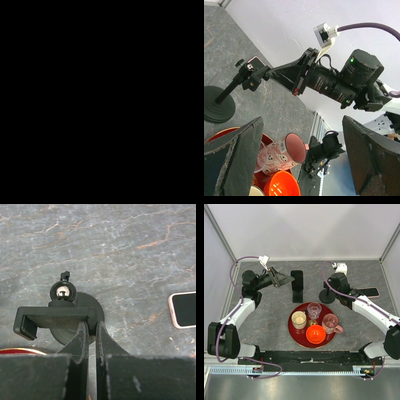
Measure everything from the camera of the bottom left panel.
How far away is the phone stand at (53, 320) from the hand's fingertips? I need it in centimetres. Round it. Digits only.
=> 4
